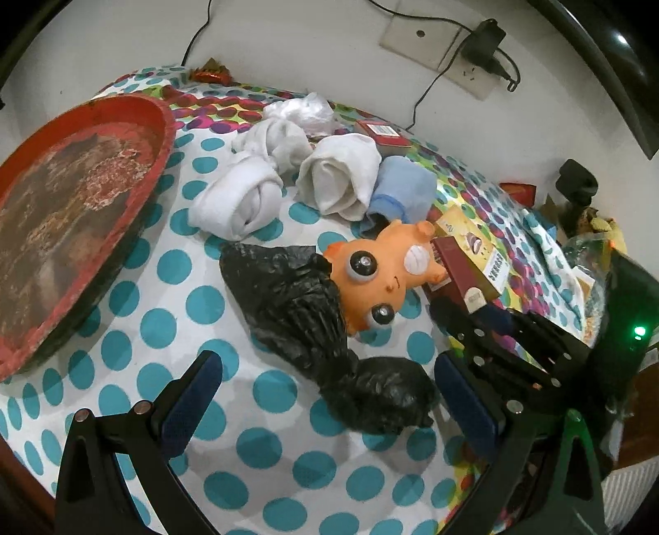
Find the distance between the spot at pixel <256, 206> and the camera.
14.3 cm.

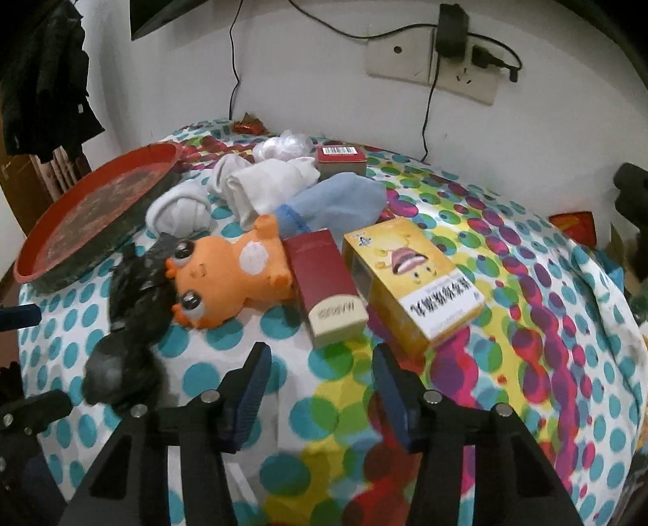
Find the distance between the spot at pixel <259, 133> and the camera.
41.4 cm.

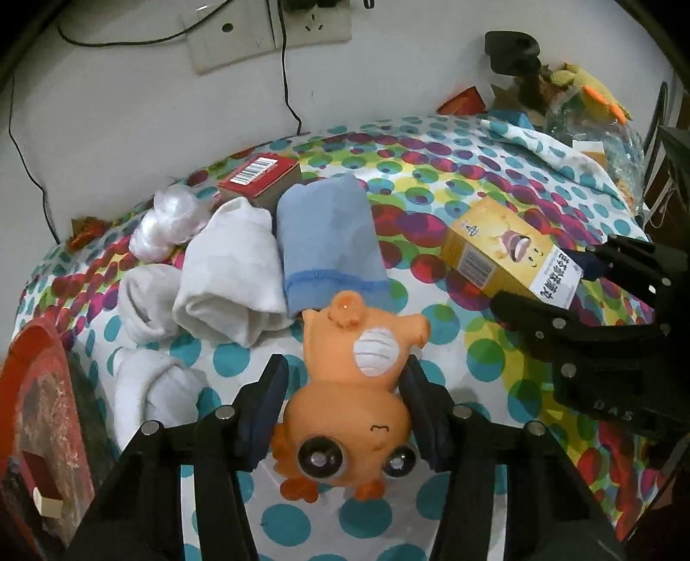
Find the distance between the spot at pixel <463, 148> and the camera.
24.9 cm.

